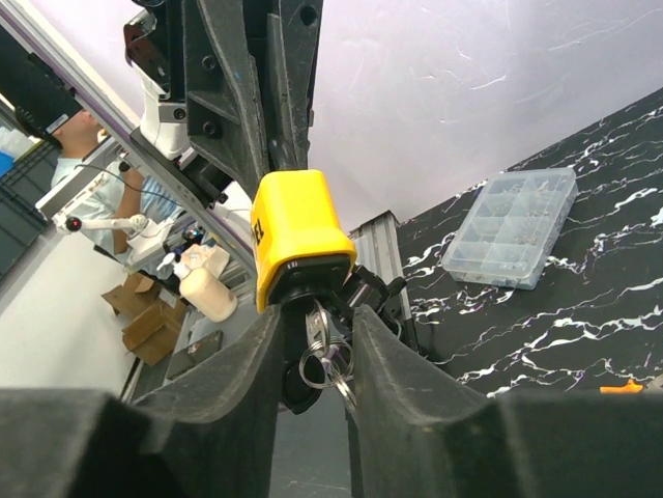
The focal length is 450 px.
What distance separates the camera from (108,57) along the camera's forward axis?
72.8 centimetres

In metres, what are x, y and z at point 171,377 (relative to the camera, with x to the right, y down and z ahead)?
(-0.344, 0.275, 0.951)

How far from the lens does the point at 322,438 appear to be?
62.8cm

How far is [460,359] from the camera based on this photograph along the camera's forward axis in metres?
0.592

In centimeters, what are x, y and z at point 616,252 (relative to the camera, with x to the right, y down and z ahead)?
(36.0, 0.5, 56.9)

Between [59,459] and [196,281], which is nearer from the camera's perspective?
[59,459]

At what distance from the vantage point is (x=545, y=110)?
788 mm

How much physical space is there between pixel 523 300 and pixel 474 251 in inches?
3.91

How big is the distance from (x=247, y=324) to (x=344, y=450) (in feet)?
1.352

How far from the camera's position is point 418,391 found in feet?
0.250

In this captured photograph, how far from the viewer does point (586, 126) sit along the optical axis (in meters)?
0.768

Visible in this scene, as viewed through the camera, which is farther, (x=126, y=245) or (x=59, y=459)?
(x=126, y=245)

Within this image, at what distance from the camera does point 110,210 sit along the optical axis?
146.5 centimetres

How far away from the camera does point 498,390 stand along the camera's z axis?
1.745 ft

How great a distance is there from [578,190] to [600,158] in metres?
0.071

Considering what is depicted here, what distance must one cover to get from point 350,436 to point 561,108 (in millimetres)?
647

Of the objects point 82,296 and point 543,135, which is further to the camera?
point 82,296
